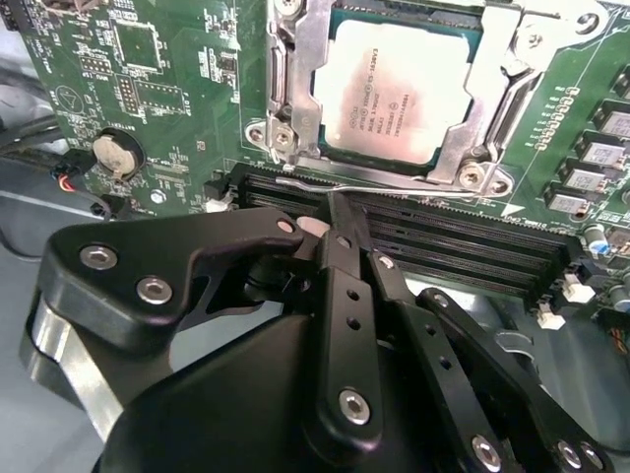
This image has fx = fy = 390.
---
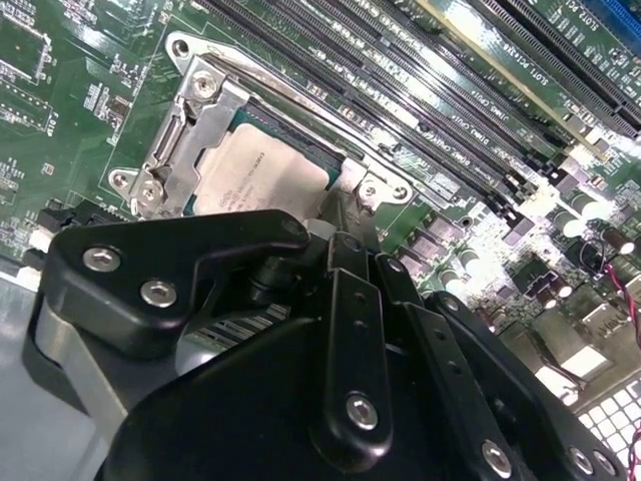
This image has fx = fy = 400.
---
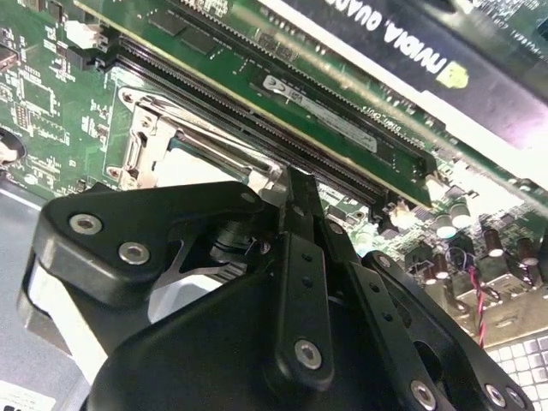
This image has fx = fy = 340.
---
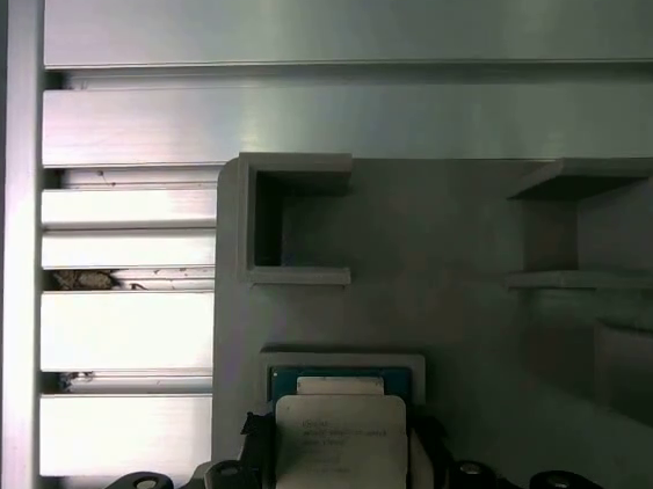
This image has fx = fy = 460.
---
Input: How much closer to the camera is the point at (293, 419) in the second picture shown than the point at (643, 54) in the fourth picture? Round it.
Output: 12 cm
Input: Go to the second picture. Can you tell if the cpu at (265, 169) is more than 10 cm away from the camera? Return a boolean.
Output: True
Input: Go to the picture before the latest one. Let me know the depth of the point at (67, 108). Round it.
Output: About 17 cm
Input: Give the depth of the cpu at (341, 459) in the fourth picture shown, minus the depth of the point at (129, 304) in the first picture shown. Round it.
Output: 8 cm
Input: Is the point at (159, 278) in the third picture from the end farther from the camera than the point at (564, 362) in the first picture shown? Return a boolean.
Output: False
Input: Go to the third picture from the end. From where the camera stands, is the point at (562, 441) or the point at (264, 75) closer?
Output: The point at (562, 441)
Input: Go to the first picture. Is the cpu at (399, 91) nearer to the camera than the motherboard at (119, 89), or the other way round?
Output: The cpu
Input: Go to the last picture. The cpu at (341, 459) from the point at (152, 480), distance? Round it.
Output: About 6 cm
